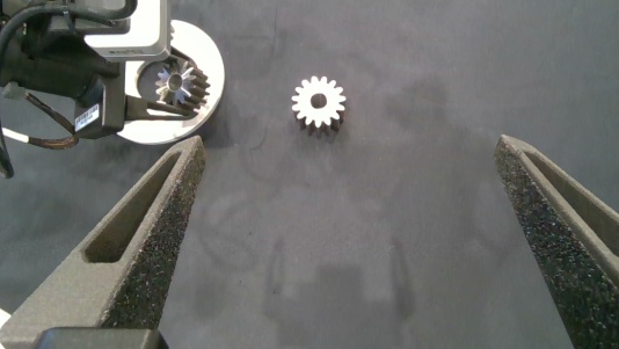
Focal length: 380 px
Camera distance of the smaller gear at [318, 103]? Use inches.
About 14.2in from the camera.

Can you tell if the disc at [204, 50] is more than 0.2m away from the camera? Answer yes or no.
yes

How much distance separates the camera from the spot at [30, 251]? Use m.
0.366m from the camera.

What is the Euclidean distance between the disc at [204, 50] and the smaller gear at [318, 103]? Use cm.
roughly 13.5cm

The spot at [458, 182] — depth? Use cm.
I'd say 35.2cm.

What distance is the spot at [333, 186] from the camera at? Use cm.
The camera is 35.9cm from the spot at [333, 186].

